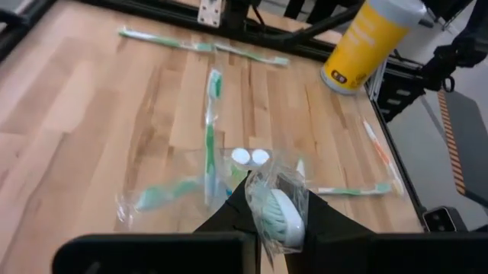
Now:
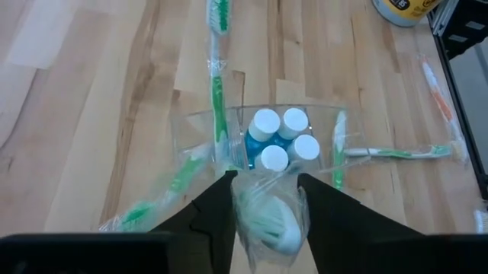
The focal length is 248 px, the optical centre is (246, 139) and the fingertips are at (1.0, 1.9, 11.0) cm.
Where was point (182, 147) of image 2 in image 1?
[179, 177]
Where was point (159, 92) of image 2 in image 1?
[158, 148]
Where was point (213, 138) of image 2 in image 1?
[204, 169]
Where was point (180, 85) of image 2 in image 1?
[174, 142]
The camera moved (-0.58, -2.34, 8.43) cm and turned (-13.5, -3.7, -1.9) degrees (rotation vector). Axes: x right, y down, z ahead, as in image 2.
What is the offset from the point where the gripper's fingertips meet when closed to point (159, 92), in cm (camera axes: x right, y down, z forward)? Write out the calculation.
In image 1: (158, 148)
Lens distortion: small
Corrected for the turn = (158, 148) rotated by (13.5, 3.7, 1.9) degrees = (175, 87)
Disparity in x = 175 - 159 = 16 px
Pixels from centre = 175 - 246 = -71 px
Depth = (focal length * move right - pixels from centre * move ahead) / disparity = (248 * (-0.58) - (-71) * 8.43) / 16 = (-143.84 - (-598.53)) / 16 = 454.69 / 16 = 28.4 cm
Right of the camera = (x - centre x) * depth / focal length = (159 - 246) * 28.4 / 248 = -10.0 cm
Down from the camera = (y - centre y) * depth / focal length = (92 - 139) * 28.4 / 248 = -5.4 cm
From the fingertips = (right, down, depth) - fingertips = (-10.0, -5.4, 28.4) - (1.0, 1.9, 11.0) = (-11.0, -7.3, 17.4) cm
Is that point where the fingertips would close? no
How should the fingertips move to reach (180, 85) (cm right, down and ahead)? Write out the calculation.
In image 1: (174, 142)
Lens distortion: small, but the shift is too small to rely on once the turn is undone
Depth: about 30.2 cm
Right of the camera = (x - centre x) * depth / focal length = (180 - 246) * 30.2 / 248 = -8.0 cm
Down from the camera = (y - centre y) * depth / focal length = (85 - 139) * 30.2 / 248 = -6.6 cm
From the fingertips = (right, down, depth) - fingertips = (-8.0, -6.6, 30.2) - (1.0, 1.9, 11.0) = (-9.0, -8.5, 19.2) cm
Is that point where the fingertips would close? no
